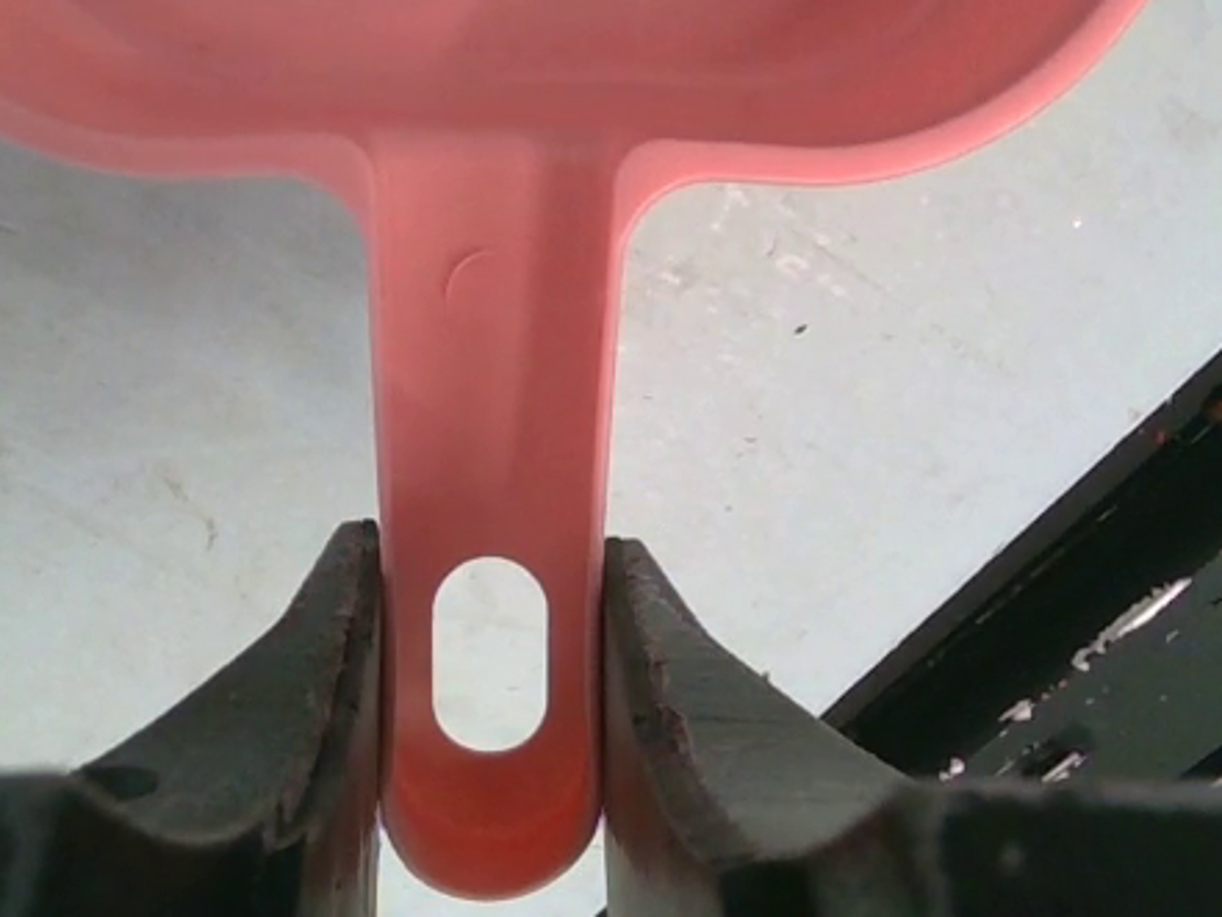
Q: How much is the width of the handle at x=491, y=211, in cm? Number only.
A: 2.4
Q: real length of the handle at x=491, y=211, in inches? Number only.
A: 3.2
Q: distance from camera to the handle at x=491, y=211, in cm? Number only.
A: 12.2
